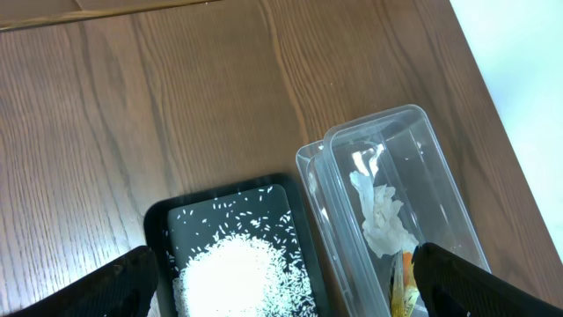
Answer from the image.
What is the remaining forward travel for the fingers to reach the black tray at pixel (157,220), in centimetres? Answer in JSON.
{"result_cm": 21.9}

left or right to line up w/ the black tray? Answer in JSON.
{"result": "left"}

